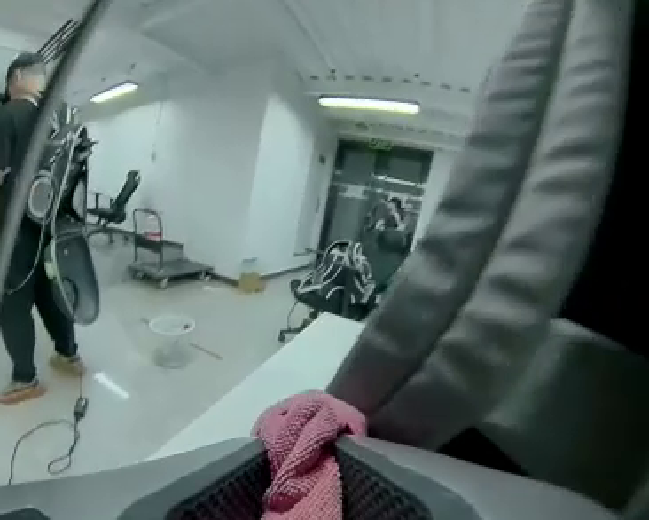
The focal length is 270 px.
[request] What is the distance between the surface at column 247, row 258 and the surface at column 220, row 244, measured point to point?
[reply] approximately 0.41 m
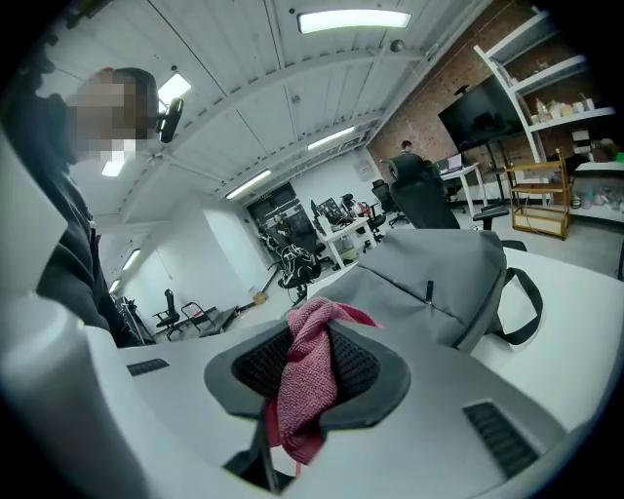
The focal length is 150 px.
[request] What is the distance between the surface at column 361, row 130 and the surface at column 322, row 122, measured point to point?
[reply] approximately 1.56 m
